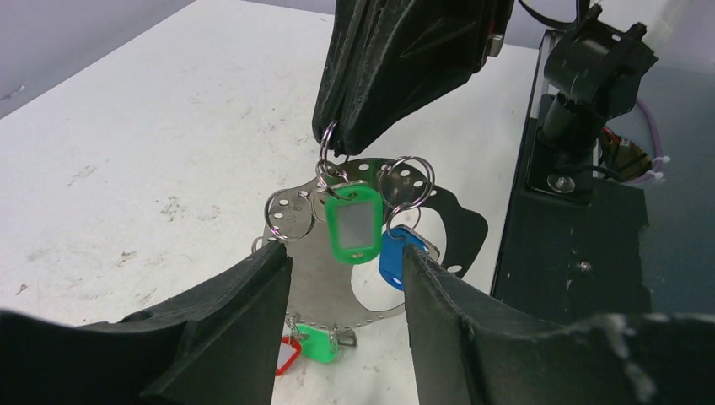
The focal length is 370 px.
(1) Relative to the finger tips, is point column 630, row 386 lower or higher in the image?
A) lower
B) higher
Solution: A
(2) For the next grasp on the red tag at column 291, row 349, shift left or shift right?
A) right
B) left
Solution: B
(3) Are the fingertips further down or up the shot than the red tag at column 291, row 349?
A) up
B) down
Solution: A
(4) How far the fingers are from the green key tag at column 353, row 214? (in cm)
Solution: 1.7 centimeters.
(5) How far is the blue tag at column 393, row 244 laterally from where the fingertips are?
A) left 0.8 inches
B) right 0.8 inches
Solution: B
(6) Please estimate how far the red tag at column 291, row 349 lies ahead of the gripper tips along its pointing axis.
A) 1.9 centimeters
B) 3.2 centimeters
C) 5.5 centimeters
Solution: A
